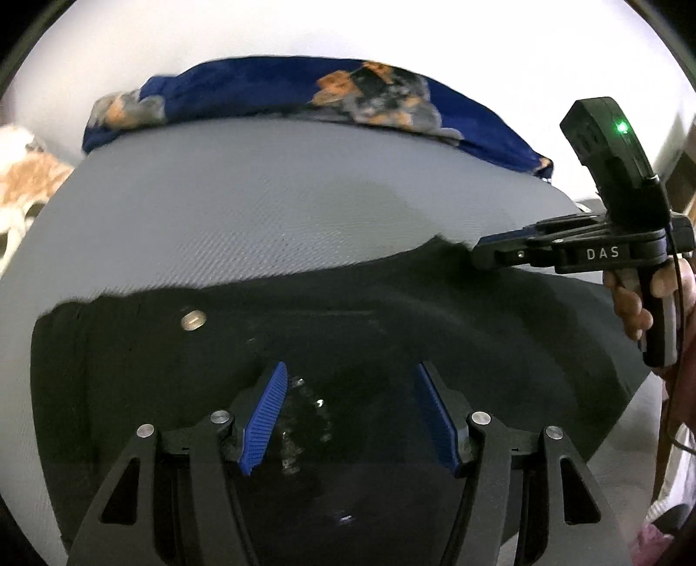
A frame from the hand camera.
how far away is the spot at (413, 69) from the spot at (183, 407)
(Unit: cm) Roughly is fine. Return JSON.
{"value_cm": 61}
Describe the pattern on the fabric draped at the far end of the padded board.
It has orange and grey flower-like shapes on a dark blue background.
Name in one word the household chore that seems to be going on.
Laundry
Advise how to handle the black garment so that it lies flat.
Pinch its edges and pull gently.
